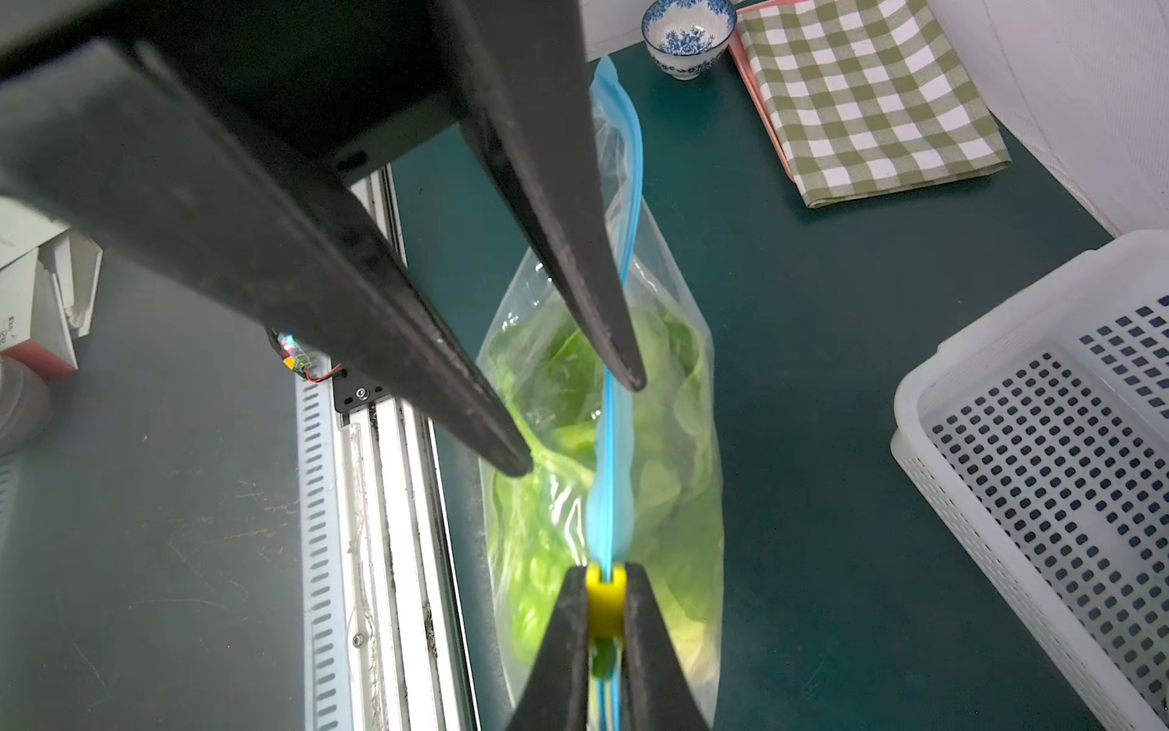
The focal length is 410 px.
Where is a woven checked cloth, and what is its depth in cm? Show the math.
Pixel: (883, 123)
Opposite edges: (774, 126), (958, 57)
Size in pixels = sqrt((958 - 774)^2 + (126 - 57)^2) = 197 px
Real size: about 23.4 cm
Depth = focal length * real size / size in pixels = 410 * 23.4 / 197 = 48.7 cm
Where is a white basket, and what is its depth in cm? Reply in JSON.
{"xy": [1032, 415], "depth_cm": 36.8}
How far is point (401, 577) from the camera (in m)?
0.387
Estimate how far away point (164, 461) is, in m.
0.463
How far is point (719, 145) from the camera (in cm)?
52.8
